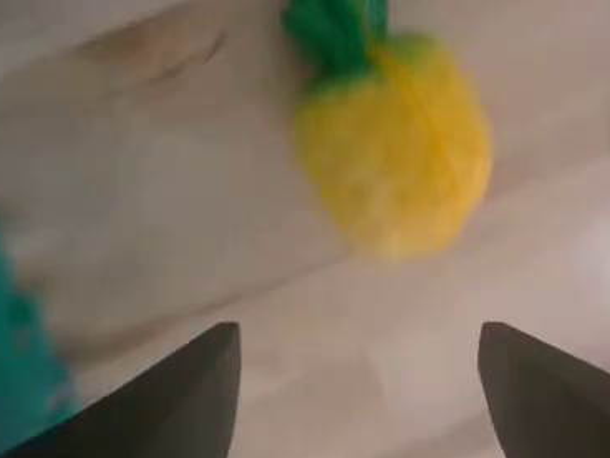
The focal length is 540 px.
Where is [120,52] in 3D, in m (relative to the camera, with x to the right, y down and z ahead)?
(-0.047, -0.045, 0.140)

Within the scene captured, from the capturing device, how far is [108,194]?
158 millimetres

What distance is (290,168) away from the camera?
166 millimetres

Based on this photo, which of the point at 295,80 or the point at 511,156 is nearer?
the point at 295,80

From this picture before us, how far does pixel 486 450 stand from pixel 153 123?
0.223 metres

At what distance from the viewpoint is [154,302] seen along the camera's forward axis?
7.05 inches

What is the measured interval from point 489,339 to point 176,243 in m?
0.103

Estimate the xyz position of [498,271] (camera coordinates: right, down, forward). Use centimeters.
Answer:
(7.4, 1.6, 20.5)

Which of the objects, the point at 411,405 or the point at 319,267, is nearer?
the point at 319,267

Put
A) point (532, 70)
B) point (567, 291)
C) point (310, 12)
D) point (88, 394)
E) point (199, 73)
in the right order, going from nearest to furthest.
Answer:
point (310, 12) < point (199, 73) < point (532, 70) < point (88, 394) < point (567, 291)

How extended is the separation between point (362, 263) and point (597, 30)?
0.343 feet

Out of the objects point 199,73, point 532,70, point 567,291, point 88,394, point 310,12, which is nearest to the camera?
point 310,12

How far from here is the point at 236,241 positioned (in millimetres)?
174

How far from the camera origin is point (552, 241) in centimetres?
20.4

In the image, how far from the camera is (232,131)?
15.7cm

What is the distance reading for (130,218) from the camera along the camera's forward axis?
0.163 m

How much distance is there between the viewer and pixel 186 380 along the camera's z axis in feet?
0.250

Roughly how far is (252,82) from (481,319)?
0.133 m

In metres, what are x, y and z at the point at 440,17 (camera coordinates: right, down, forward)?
(0.038, -0.060, 0.153)

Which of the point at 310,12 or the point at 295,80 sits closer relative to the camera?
the point at 310,12

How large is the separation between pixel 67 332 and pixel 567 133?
0.594 feet

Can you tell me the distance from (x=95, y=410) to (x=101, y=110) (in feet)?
0.329

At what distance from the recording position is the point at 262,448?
0.739 feet
